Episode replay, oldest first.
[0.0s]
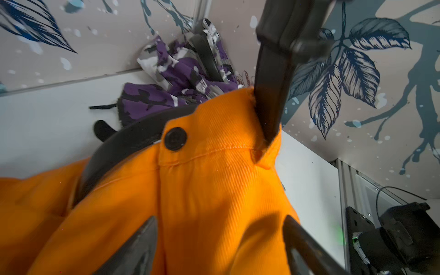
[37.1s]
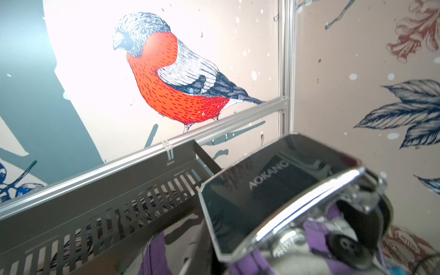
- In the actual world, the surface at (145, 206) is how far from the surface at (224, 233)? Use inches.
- Roughly 11.0 inches
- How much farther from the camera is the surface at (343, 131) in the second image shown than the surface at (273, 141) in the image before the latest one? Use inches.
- 14.3 inches
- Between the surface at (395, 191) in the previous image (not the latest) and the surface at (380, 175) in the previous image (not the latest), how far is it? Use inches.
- Roughly 3.1 inches
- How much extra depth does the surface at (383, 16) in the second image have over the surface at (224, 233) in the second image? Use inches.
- Roughly 10.2 inches
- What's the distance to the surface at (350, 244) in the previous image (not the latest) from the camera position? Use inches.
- Roughly 13.4 inches
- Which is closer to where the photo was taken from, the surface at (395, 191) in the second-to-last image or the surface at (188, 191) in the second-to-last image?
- The surface at (188, 191) in the second-to-last image
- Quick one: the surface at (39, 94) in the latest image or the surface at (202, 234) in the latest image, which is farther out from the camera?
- The surface at (39, 94) in the latest image
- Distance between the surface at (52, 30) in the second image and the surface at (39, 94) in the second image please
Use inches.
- Roughly 3.8 inches
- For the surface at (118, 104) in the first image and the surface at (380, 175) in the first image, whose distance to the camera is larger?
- The surface at (380, 175) in the first image
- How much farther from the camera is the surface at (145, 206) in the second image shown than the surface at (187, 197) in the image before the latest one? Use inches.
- 7.5 inches
